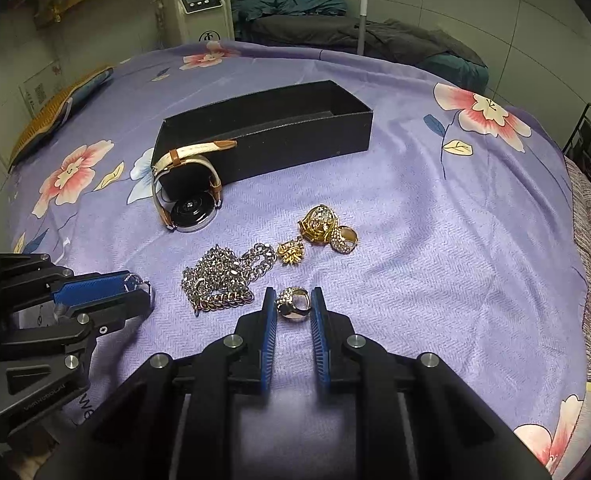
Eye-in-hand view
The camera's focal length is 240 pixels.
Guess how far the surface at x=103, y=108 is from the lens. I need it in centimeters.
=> 36.1 centimeters or so.
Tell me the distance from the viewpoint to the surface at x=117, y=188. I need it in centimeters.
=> 21.3 centimeters or so.
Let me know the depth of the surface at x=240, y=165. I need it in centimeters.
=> Approximately 19.7 centimeters.
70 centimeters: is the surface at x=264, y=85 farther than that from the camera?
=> nope
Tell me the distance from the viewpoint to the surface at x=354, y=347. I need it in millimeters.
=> 79 millimeters.
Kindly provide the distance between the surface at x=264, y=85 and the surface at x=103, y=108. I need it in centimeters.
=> Looks like 38.8 centimeters.
